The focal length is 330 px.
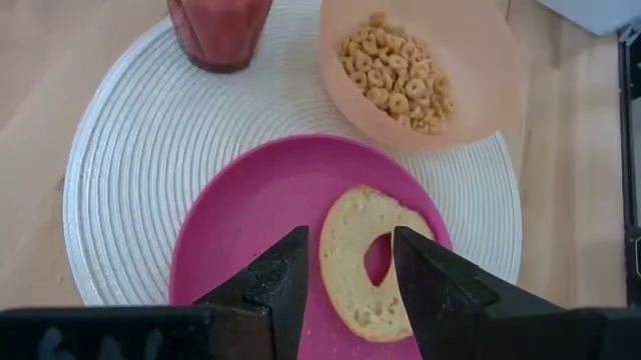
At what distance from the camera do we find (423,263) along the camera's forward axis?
0.267 ft

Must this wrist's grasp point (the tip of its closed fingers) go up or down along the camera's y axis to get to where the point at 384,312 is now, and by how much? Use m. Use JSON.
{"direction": "down", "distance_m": 0.067}

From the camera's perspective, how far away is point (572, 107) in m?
0.378

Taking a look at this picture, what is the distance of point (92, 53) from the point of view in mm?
233

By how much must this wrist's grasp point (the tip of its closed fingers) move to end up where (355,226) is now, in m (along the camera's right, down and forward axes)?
(0.012, 0.012, 0.122)

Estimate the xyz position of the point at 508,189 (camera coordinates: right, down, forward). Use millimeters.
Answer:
(178, 6, 311)

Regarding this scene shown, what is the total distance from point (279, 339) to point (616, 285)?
0.401 metres

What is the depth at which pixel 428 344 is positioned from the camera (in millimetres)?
80

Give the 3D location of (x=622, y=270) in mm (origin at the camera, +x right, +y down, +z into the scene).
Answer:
(306, 89, 329)

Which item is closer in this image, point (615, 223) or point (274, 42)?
point (274, 42)

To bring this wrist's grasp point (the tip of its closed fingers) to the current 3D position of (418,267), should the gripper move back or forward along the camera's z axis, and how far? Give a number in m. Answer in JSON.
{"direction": "back", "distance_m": 0.025}

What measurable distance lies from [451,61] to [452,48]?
0.012 m

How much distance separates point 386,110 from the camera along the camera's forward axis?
26.7 centimetres

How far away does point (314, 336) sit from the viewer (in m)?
0.216

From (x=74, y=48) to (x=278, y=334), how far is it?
0.884 feet

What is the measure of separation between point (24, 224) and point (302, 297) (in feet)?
0.669

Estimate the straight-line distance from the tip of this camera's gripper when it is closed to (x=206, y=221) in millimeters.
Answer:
128

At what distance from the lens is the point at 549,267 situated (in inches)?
11.86

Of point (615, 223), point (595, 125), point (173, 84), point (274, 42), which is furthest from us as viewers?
point (595, 125)

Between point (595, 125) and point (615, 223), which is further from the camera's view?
point (595, 125)

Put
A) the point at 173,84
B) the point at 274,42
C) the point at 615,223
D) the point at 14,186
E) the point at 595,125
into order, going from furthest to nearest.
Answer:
the point at 595,125 > the point at 615,223 > the point at 274,42 > the point at 173,84 > the point at 14,186

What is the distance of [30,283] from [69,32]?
0.174 meters

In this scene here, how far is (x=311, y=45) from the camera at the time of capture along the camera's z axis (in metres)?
0.291

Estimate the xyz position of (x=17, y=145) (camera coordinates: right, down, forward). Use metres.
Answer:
(-0.194, -0.024, 0.204)

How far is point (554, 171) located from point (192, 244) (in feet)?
1.171

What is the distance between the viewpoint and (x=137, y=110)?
0.231 metres
